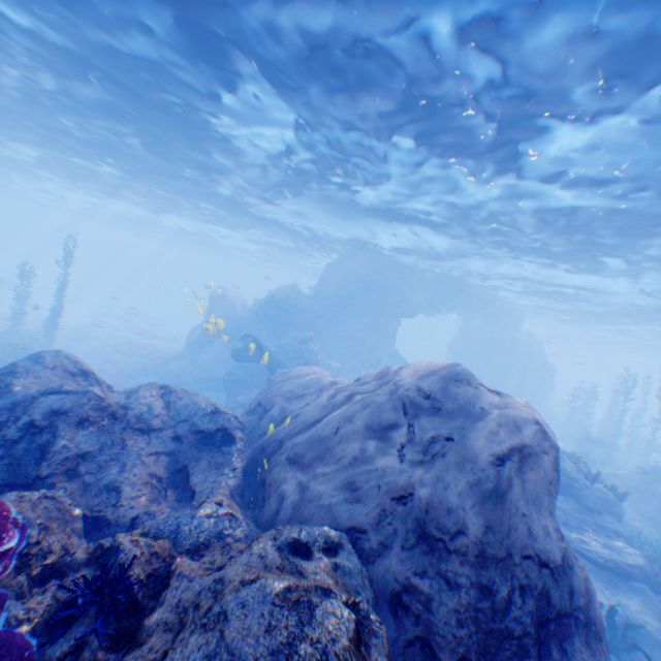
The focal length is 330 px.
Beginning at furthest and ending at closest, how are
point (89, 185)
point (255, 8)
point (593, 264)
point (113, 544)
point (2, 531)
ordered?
point (89, 185), point (593, 264), point (255, 8), point (113, 544), point (2, 531)

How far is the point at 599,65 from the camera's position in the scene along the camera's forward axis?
713cm

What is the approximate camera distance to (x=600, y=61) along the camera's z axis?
704 cm

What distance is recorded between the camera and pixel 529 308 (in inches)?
1368

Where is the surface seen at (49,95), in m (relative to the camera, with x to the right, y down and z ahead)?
(-12.47, -10.41, 14.65)

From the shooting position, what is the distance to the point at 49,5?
9.37 m

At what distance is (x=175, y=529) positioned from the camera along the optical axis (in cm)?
371

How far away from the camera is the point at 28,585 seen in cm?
283

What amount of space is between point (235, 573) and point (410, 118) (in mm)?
11900

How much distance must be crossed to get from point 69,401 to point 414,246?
21.7m

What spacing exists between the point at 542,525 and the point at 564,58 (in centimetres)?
920

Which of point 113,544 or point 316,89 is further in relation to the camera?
point 316,89

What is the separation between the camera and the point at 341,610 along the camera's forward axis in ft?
8.18

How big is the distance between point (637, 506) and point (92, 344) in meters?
37.7

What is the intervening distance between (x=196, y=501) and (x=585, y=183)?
14.6 m

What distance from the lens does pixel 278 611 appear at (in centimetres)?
244

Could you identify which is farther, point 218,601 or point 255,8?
point 255,8

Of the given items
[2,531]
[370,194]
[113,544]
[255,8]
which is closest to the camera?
[2,531]

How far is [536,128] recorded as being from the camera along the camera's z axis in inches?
370

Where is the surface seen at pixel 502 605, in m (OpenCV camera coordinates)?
(1.69, 2.70, 3.24)

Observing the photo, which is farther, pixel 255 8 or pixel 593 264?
pixel 593 264

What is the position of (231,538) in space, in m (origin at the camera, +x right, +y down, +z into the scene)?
(-1.18, 2.48, 3.95)

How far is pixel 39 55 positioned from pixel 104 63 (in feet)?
9.10
